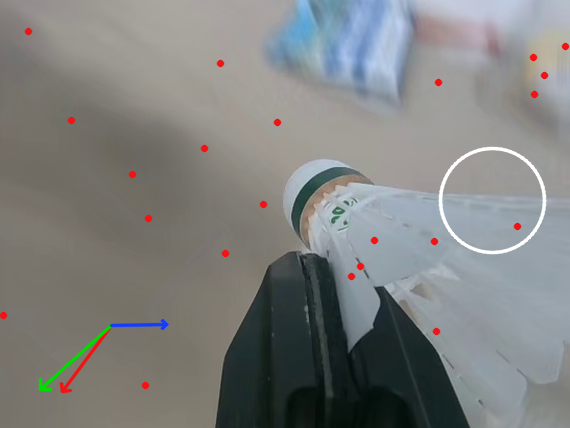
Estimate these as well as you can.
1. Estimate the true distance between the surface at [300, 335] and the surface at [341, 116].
Roughly 11.8 inches.
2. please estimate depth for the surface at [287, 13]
Roughly 17.1 inches.
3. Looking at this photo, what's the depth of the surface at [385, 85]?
Roughly 14.7 inches.
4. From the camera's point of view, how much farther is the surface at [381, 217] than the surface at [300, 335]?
Roughly 1.5 inches.
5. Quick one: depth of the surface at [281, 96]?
Roughly 13.4 inches.
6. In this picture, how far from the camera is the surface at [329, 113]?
Roughly 13.4 inches.
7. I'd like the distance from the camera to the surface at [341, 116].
Roughly 13.5 inches.
